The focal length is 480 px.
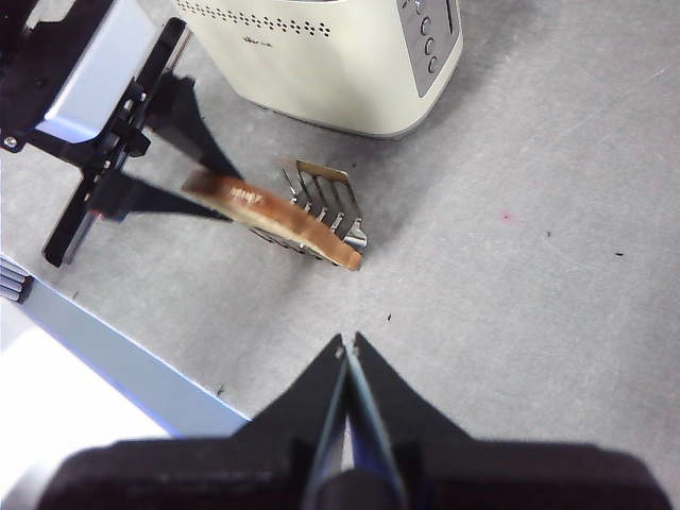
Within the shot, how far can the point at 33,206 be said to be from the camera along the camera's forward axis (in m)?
0.595

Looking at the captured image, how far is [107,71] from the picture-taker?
8.11 inches

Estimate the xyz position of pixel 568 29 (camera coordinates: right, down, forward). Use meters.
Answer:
(0.216, -0.220, 0.472)

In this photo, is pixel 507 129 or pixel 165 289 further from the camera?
pixel 165 289

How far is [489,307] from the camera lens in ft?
1.260

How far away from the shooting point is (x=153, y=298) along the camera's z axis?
19.08 inches

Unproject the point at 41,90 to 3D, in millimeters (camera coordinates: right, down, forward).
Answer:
(-130, -69, 203)

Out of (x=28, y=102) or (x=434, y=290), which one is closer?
(x=28, y=102)

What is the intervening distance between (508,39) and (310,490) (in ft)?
1.692

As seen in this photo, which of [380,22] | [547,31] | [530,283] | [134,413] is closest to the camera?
[380,22]

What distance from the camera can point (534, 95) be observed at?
453 mm

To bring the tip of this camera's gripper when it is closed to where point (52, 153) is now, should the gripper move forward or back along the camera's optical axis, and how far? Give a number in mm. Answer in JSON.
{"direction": "forward", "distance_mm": 126}

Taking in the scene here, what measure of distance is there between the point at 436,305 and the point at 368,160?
0.547 feet

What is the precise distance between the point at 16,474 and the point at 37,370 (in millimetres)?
98

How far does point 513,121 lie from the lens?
0.448m

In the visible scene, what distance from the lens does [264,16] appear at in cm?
37.4

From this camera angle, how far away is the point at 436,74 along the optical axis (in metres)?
0.437

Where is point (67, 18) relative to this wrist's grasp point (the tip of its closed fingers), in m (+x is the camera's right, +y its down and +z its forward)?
(-0.121, -0.130, 0.082)

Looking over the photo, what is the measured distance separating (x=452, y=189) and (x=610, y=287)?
0.499ft

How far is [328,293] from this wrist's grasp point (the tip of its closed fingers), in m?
0.308

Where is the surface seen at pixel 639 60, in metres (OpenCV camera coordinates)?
(0.264, -0.176, 0.436)

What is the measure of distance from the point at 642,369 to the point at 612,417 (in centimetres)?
4.0

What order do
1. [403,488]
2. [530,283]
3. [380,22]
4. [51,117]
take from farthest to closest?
[530,283] → [380,22] → [51,117] → [403,488]

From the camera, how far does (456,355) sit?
0.377 m

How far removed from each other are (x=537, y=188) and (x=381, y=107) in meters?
0.152

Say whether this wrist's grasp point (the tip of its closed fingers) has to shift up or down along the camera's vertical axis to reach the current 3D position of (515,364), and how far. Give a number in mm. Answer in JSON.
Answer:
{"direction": "down", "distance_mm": 54}
